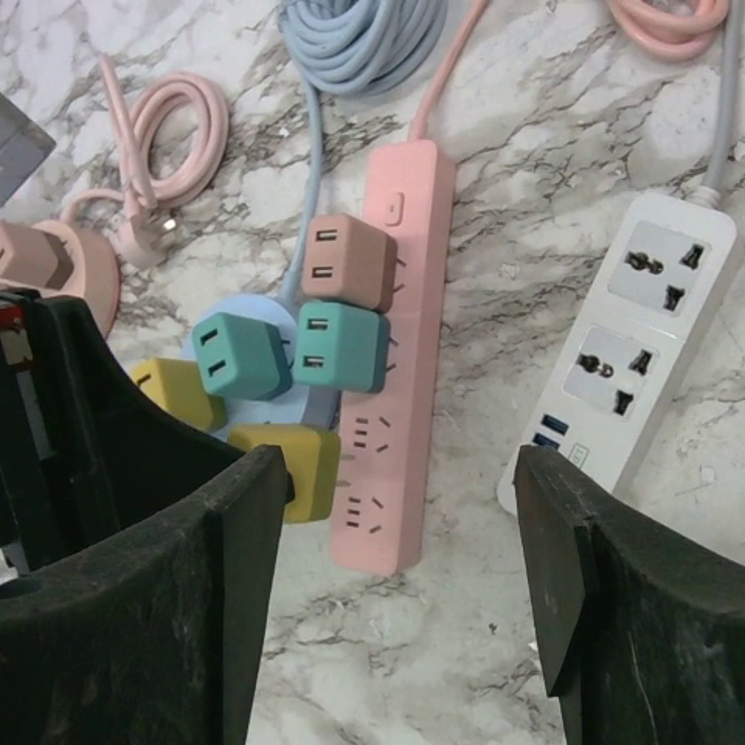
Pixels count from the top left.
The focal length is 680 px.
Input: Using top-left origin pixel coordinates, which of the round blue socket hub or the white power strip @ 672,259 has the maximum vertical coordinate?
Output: the round blue socket hub
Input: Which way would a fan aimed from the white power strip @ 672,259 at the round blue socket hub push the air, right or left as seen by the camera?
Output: left
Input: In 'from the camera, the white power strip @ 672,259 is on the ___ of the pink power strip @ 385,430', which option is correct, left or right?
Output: right
